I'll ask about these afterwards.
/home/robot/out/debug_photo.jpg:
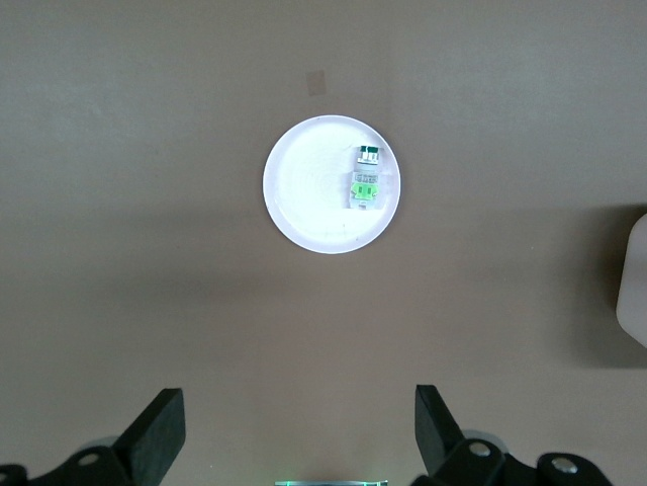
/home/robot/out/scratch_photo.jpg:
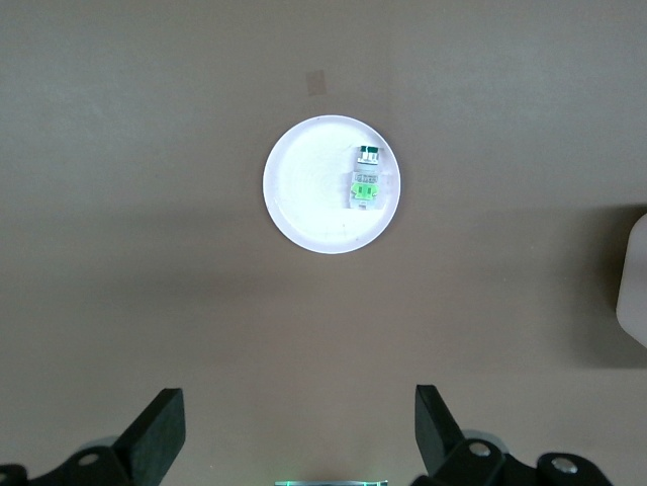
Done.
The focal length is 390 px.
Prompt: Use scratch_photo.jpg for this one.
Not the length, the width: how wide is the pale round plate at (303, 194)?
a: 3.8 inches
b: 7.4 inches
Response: b

